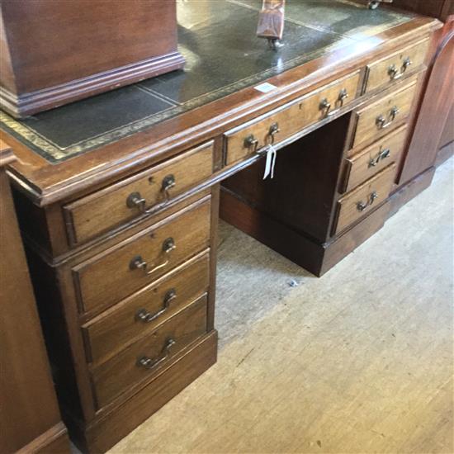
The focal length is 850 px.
depth to the white paper tag at x=270, y=162: 6.3ft.
the drawer front panel at x=138, y=195 z distance from camera: 5.1ft.
camera-to-brass drawer handle at x=143, y=202 distance: 5.2ft.
Euclidean distance the drawer front panel at x=138, y=195 to the white paper tag at x=270, y=162: 1.5ft.
distance between the brass drawer handle at x=143, y=202 and pixel x=225, y=203: 3.4ft.
range to pixel x=361, y=237: 8.3ft.
distance from camera to pixel x=76, y=320: 5.3ft.
